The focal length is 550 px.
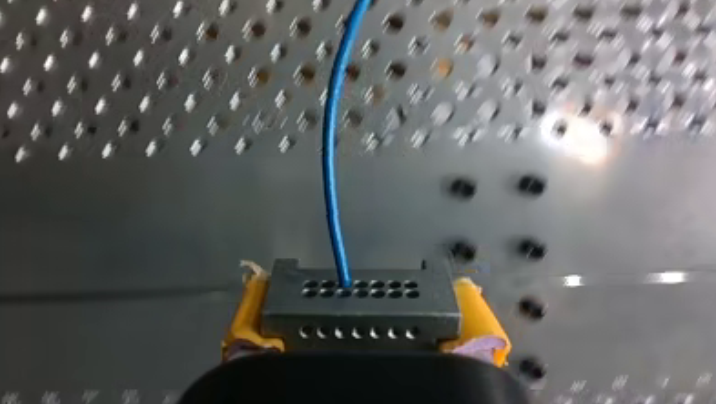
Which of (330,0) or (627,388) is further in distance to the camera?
(627,388)

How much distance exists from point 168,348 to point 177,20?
151 millimetres

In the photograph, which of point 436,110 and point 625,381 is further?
point 625,381

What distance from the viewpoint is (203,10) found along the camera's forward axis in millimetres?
237

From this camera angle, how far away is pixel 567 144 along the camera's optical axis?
24.5 cm

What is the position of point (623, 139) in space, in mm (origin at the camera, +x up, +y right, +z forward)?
(28, 117, 244)

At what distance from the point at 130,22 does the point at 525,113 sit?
0.576 feet

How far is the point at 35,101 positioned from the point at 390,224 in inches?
6.58

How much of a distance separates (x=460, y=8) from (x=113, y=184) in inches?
6.76

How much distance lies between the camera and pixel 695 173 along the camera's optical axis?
0.25m

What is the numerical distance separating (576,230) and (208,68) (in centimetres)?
18.0

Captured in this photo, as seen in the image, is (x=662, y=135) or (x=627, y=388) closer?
(x=662, y=135)

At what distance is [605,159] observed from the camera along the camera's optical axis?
24.6cm

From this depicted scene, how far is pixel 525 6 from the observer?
0.24 meters

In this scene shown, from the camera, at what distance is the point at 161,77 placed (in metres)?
0.24

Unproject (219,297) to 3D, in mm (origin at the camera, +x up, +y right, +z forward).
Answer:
(-45, -66, 258)

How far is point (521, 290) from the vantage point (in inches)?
10.07

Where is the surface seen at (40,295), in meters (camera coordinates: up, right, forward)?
(-0.045, -0.150, 0.259)

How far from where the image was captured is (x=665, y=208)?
0.25 meters

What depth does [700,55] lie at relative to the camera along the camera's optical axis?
0.782 feet

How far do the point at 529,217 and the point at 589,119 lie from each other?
0.05 m
